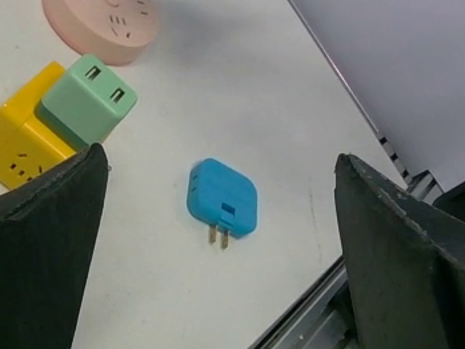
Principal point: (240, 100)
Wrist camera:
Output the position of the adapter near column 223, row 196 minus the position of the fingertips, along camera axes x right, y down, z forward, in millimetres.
(-9, 63, 290)
